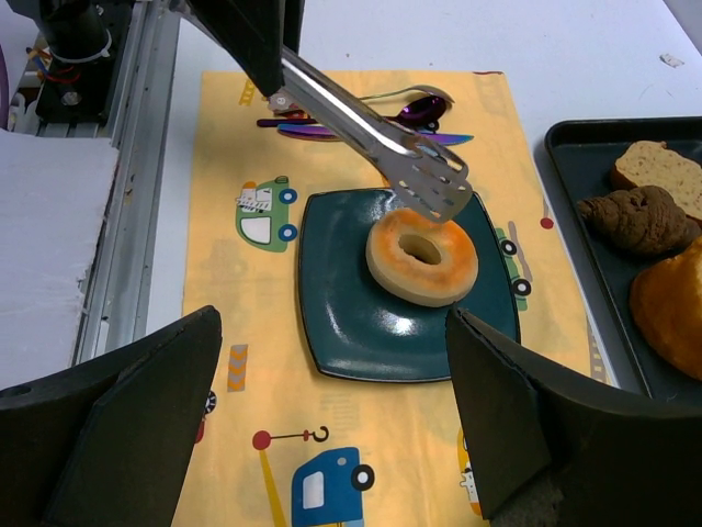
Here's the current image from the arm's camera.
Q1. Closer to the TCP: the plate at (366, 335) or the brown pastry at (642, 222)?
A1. The plate is the nearer one.

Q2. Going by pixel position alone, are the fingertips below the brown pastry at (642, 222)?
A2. Yes.

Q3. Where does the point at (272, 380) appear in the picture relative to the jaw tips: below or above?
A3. The point at (272, 380) appears below the jaw tips in the picture.

